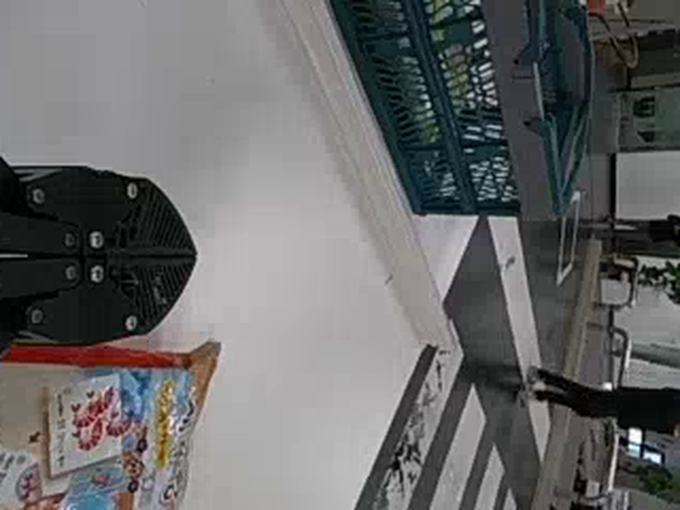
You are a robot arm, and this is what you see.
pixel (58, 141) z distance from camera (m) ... 0.224
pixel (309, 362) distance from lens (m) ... 0.404
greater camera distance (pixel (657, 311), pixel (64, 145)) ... pixel (657, 311)
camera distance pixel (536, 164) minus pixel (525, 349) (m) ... -4.061
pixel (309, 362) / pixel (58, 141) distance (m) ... 0.260
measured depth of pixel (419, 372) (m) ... 2.452
